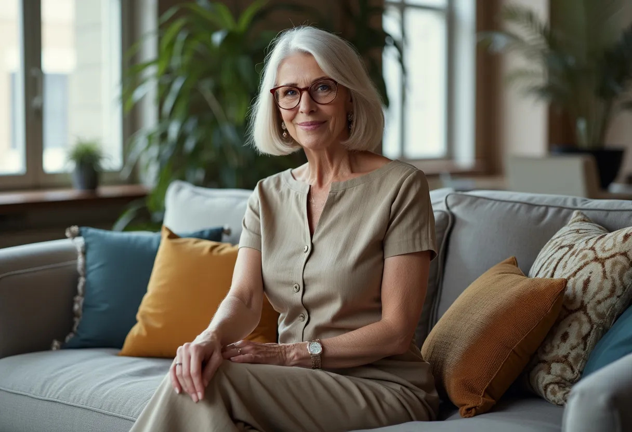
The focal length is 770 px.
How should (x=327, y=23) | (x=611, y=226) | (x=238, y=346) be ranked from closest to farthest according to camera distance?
(x=238, y=346), (x=611, y=226), (x=327, y=23)

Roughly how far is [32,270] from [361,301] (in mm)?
1174

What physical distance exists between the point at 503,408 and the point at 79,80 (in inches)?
124

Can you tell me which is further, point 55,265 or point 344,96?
point 55,265

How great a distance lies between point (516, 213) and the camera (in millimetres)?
2102

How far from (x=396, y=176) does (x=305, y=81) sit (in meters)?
0.31

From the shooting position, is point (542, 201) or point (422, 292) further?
point (542, 201)

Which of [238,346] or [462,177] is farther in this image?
[462,177]

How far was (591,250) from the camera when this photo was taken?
175 cm

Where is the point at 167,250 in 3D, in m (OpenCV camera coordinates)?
(-0.45, 0.11, 2.34)

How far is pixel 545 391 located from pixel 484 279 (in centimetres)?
32

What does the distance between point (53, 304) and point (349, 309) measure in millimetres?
1121

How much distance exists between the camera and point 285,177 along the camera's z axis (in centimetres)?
196

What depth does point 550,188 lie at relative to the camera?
4379mm

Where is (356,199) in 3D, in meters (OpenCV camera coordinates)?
(0.09, -0.04, 1.79)

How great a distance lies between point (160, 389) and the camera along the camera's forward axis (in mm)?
1529

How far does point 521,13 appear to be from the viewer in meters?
6.07

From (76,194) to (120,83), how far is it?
0.60 m

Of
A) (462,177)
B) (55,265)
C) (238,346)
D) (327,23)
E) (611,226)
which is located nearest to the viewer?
(238,346)

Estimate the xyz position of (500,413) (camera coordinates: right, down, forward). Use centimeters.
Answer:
(40, 43, 167)

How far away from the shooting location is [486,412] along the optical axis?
5.56 feet

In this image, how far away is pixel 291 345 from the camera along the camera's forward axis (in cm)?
164

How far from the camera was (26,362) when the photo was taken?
2191 millimetres
